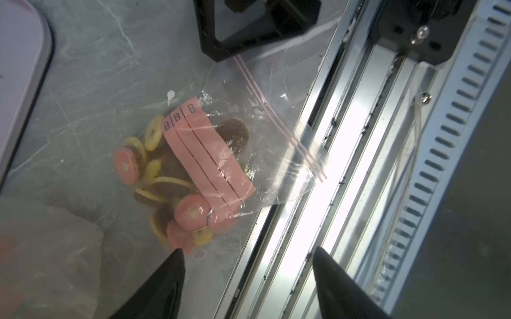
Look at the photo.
[request] Seen from the wrist camera, if a straight sideways move brings the gripper against the cookies at (154, 177), which side of the cookies at (154, 177), right or left, gets touched?
[reply] Right.
[request] If the camera pans left, will the cookies at (154, 177) drift toward the middle of the frame?
[reply] Yes.
